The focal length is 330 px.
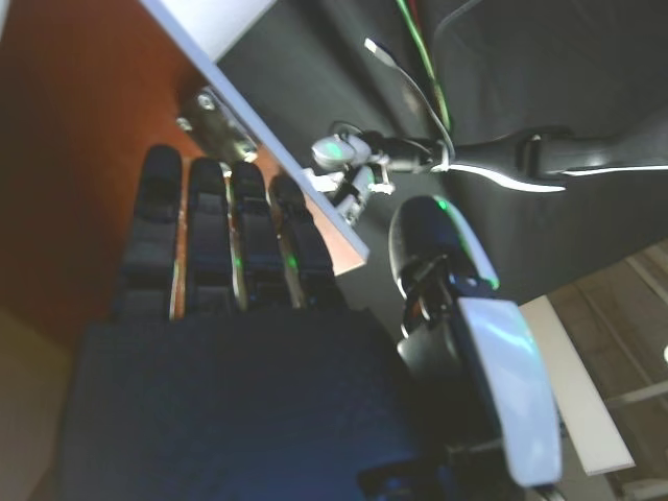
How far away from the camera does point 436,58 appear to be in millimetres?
643

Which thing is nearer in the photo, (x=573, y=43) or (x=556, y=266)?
(x=573, y=43)

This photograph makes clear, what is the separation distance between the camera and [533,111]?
0.675 m

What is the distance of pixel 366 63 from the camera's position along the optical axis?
0.654 m

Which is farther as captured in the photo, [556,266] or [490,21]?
[556,266]

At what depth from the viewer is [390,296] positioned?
0.926 m

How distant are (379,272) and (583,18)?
0.663m

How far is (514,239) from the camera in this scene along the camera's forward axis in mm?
819

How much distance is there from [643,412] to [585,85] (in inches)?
60.30

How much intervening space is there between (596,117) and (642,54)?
12.7cm

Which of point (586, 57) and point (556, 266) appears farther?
point (556, 266)

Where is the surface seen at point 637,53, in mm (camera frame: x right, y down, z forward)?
(580, -415, 594)

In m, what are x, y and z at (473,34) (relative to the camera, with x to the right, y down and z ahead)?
(0.263, -0.448, 0.614)

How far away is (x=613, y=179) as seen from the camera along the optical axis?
2.325ft

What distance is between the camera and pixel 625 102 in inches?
25.37

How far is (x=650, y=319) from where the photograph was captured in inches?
62.17

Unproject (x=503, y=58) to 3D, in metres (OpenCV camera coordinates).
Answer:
(0.329, -0.412, 0.630)

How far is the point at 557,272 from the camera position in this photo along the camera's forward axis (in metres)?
0.857

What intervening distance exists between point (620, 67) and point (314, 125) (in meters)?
0.622

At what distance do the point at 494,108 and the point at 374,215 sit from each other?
339mm

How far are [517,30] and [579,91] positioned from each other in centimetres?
18.2
